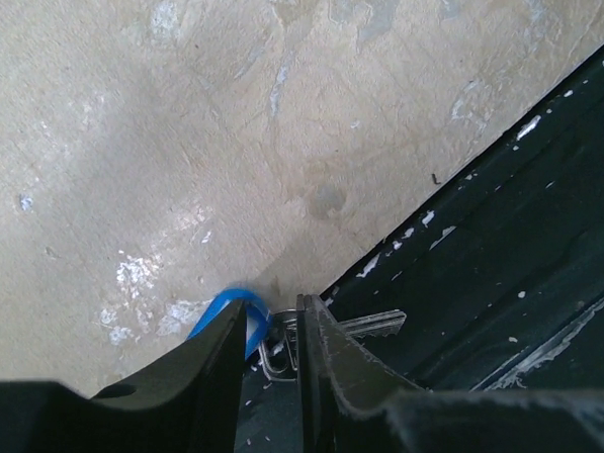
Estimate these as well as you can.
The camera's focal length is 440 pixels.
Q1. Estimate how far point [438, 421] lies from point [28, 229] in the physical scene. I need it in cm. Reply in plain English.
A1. The vector from point [28, 229] to point [438, 421] has a length of 16.7cm.

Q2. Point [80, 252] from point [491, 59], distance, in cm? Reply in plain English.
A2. Point [80, 252] and point [491, 59] are 15.7cm apart.

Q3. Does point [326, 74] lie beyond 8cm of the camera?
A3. yes

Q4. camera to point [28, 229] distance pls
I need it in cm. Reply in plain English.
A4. The distance from the camera to point [28, 229] comes out to 15.7cm.

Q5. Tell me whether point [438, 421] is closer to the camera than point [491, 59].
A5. yes

